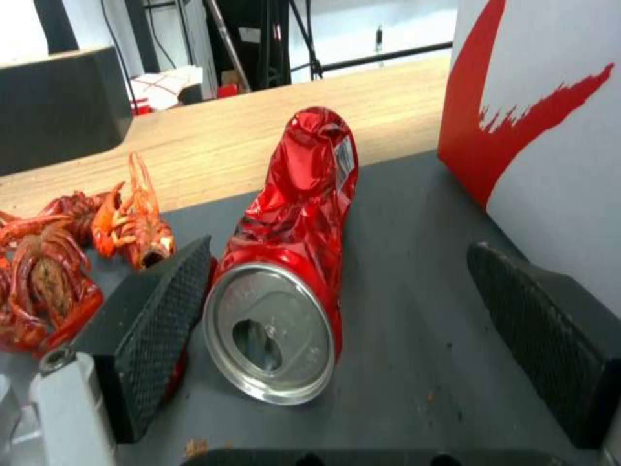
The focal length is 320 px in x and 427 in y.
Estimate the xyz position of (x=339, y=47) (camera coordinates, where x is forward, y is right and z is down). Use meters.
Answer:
(2.330, 0.219, -1.040)

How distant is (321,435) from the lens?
12.6 cm

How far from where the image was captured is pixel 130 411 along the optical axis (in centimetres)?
7.3

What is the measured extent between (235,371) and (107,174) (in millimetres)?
281

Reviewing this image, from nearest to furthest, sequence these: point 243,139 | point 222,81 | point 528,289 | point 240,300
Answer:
point 528,289, point 240,300, point 243,139, point 222,81

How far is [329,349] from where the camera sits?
0.394 feet

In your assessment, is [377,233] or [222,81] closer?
[377,233]

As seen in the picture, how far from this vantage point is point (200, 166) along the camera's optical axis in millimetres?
318

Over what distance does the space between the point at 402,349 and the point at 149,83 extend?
38.91 inches

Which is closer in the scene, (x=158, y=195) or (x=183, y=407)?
(x=183, y=407)

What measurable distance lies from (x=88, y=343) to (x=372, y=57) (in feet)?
8.493

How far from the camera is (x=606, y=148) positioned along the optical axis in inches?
4.21

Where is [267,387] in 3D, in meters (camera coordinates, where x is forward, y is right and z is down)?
(0.134, -0.018, 0.049)

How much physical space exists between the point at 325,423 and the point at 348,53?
2.496 metres

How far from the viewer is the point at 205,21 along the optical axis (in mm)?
2114

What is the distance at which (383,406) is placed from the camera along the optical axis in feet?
0.425

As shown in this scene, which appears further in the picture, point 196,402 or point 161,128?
point 161,128

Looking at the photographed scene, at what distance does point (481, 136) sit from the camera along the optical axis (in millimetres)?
184

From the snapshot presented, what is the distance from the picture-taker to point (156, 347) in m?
0.083

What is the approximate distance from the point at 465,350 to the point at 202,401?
121 mm

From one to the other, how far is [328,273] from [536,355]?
0.224 feet

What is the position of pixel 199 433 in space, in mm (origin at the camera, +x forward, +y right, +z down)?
(133, -47, 64)

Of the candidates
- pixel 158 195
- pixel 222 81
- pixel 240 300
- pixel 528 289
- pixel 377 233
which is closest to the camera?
pixel 528 289
